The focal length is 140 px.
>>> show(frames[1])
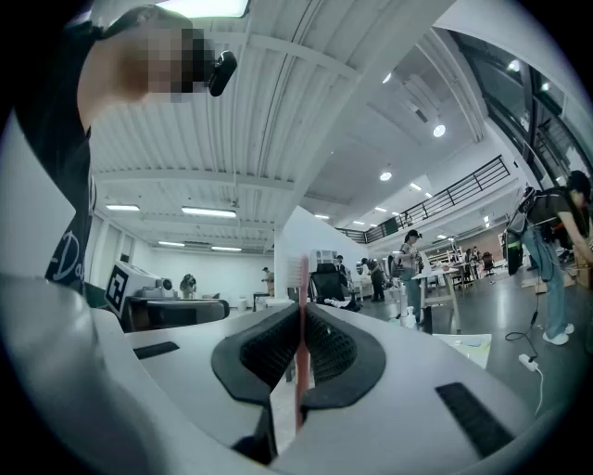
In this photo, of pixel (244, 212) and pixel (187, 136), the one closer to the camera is pixel (187, 136).
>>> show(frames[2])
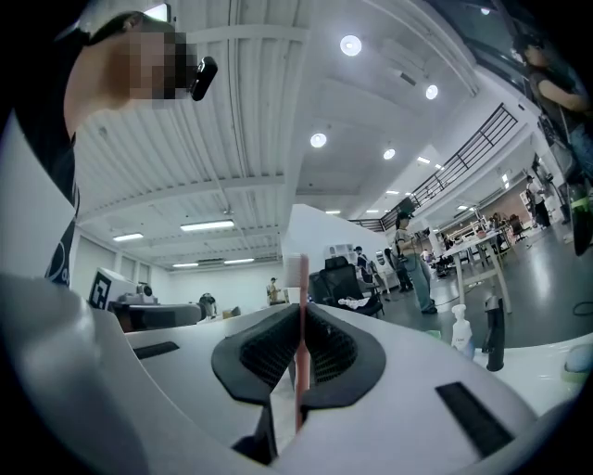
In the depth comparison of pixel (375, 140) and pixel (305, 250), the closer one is pixel (305, 250).
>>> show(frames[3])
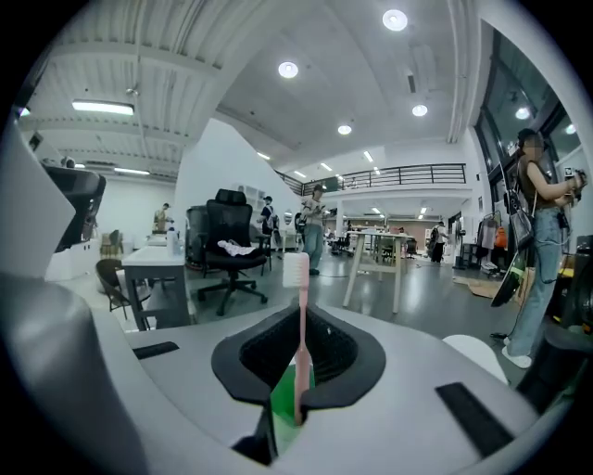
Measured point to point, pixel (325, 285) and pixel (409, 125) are 21.5 feet apart.
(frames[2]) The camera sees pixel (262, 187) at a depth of 7.0 feet.
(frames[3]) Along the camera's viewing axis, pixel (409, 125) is 12.4 feet out.
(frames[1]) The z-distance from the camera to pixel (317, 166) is 5.9 feet.
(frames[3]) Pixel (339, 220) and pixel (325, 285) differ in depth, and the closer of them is pixel (325, 285).
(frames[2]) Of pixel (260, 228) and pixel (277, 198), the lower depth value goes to pixel (277, 198).
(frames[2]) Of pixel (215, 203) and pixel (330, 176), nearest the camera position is pixel (215, 203).
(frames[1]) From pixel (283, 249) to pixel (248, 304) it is 11.1 feet.
